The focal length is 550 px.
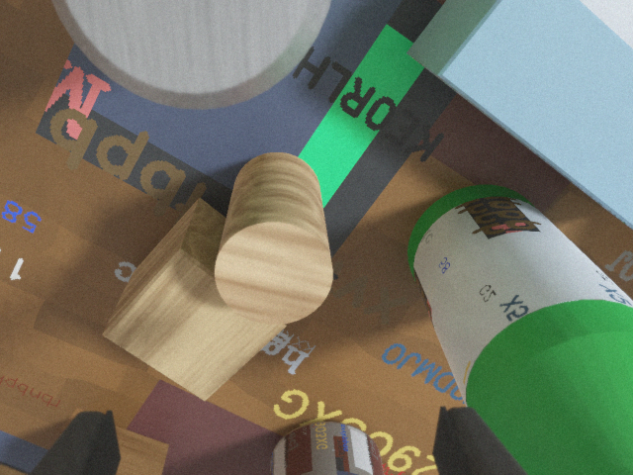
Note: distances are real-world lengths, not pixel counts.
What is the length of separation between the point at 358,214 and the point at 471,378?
0.342 ft

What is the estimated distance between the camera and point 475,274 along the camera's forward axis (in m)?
0.204

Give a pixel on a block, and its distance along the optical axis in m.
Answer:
[579, 107], 0.190 m

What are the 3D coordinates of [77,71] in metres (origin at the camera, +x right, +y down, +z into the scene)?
(-0.101, -0.070, 0.227)

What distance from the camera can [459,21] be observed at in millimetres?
195

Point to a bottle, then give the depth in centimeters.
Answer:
[553,343], 15.9 centimeters

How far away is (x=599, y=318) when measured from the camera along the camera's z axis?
6.41 inches

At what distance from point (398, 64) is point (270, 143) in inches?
2.52

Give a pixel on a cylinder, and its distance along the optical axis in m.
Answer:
(274, 242), 0.183 m

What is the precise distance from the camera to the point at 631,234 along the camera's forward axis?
275 millimetres

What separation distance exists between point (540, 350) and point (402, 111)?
0.123 metres

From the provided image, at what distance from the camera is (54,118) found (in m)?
0.235

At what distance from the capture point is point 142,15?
96 mm

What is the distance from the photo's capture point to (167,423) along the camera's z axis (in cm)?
31.6

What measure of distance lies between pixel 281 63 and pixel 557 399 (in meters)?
0.116

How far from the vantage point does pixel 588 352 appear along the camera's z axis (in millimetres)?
155

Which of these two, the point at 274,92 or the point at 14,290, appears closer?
the point at 274,92

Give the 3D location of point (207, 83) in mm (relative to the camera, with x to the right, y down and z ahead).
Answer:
(-21, -29, 102)

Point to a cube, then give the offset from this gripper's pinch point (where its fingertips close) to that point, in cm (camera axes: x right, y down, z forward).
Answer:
(186, 310), offset (-4.3, -1.6, 9.1)
